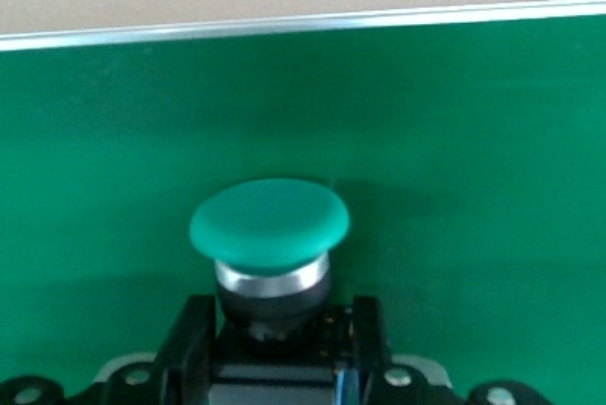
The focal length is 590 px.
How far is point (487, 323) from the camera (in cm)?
16.3
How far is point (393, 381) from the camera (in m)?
0.115
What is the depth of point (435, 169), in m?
0.153
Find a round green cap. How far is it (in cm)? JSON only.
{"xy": [262, 226], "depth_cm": 14.1}
